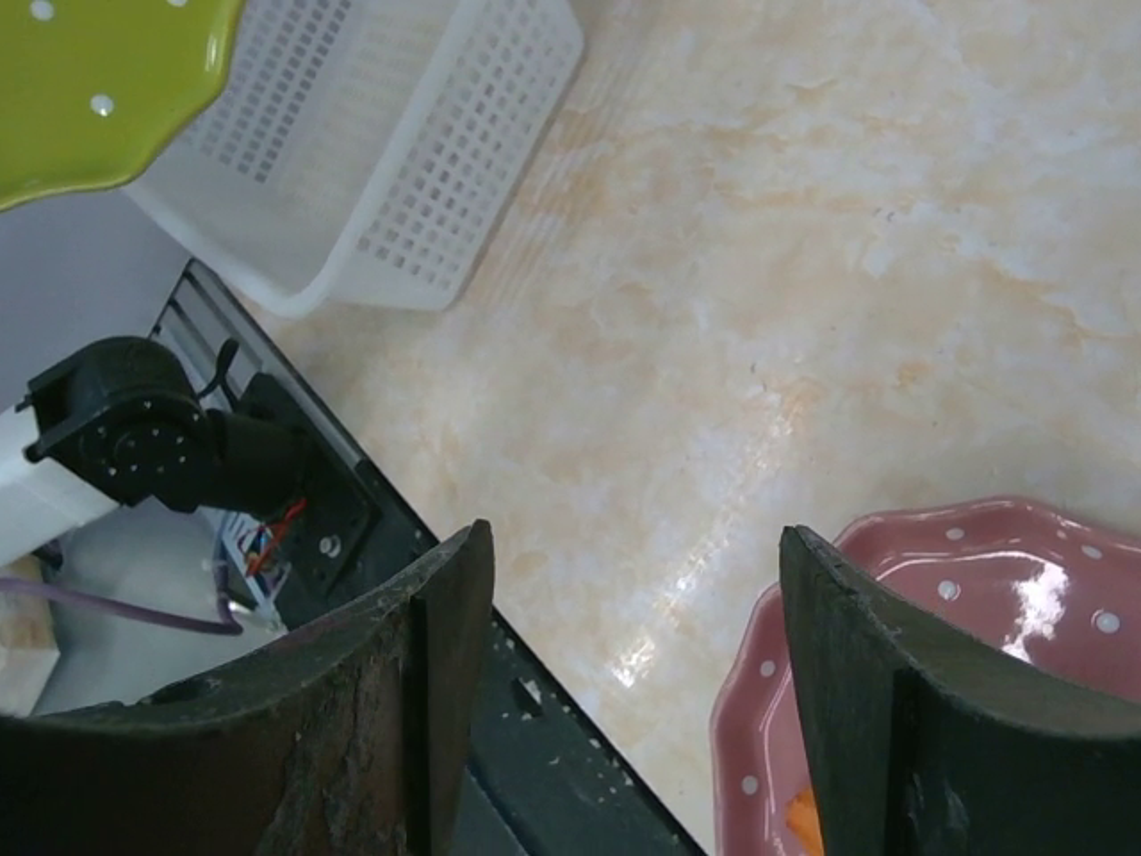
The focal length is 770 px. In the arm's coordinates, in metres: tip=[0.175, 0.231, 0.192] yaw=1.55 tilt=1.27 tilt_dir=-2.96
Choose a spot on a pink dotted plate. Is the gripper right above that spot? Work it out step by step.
Pink dotted plate: at (1074, 596)
Going straight down, the gripper lands at: (900, 619)
Error right in the image: about 0.061 m
Error up in the image: about 0.002 m
Image right, in the arm's axes = (cos(yaw), sin(yaw)) = (cos(1.55), sin(1.55)) = (0.021, 1.000)
Image up, in the arm's axes = (-sin(yaw), cos(yaw)) = (-1.000, 0.021)
Move = error right * image right + error up * image up = 0.061 * (0.021, 1.000) + 0.002 * (-1.000, 0.021) = (-0.001, 0.061) m
New position = tip + move = (0.175, 0.231) + (-0.001, 0.061) = (0.174, 0.292) m
Distance to move = sqrt((-0.001)^2 + 0.061^2) = 0.061 m
Lined up (within 0.02 m)? 0.061 >= 0.02, so no
